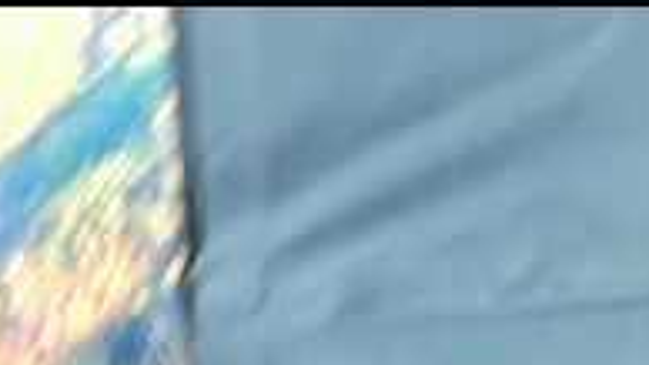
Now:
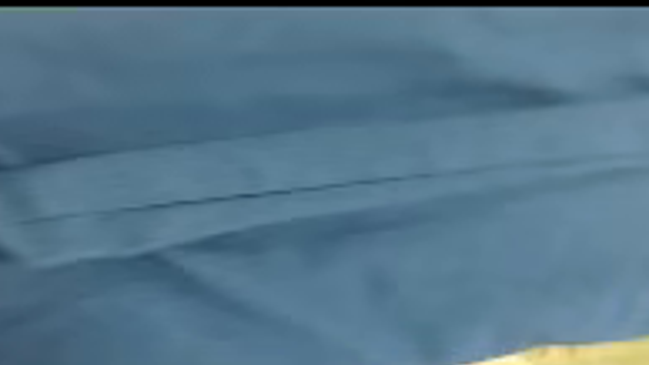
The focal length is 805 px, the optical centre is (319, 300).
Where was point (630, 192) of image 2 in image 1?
out of view
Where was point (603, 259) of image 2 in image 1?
out of view
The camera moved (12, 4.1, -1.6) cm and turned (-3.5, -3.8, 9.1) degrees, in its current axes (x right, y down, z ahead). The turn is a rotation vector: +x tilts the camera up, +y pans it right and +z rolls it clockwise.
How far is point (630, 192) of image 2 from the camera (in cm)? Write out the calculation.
In image 1: out of view, so can't triangulate
Estimated depth ≈ 37.9 cm
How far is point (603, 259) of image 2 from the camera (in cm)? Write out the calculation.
In image 1: out of view, so can't triangulate
Estimated depth ≈ 39.1 cm
